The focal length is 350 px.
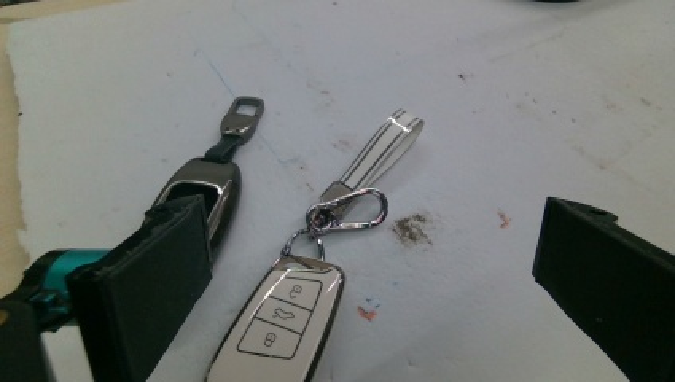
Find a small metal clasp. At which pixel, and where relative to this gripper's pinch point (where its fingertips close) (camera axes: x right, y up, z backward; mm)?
(241, 116), offset (-73, 56, -113)

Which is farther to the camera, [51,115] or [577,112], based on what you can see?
[577,112]

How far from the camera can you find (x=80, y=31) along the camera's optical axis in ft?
0.96

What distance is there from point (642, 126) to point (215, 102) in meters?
0.31

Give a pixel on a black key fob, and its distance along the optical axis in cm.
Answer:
(198, 187), 17.7 cm

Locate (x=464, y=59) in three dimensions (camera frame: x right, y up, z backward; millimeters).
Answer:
(109, 113, -297)

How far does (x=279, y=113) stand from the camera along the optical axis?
0.24 m

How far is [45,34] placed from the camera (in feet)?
0.94

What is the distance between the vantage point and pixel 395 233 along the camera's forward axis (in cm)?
18.9

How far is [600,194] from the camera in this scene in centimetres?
21.3

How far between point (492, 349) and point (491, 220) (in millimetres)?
71

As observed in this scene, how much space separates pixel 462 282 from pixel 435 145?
3.77 inches

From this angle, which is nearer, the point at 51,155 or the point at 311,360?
the point at 311,360

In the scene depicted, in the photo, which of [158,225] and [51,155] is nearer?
[158,225]

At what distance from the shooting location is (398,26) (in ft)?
1.06

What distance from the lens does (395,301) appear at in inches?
6.52

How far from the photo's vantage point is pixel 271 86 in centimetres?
26.0

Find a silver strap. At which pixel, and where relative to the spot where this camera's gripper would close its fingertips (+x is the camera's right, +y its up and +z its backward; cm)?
[382, 152], offset (1.7, 3.1, -9.0)

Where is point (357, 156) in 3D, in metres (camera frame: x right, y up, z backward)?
(0.012, 0.021, -0.207)

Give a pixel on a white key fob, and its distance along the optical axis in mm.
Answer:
[274,327], 134 mm

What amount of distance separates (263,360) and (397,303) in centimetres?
6.9
